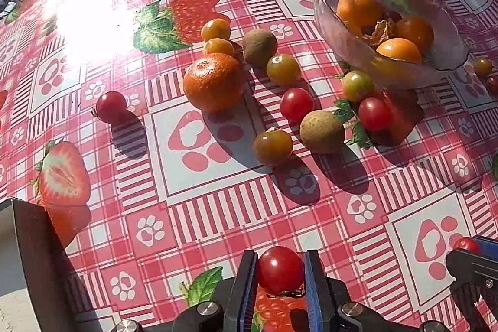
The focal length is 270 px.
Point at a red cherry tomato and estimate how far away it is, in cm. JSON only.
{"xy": [281, 273], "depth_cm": 11.2}
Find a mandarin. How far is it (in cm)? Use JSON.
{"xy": [214, 81], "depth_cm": 14.1}
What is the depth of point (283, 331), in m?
0.14
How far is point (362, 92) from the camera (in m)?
0.17
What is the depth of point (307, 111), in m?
0.16
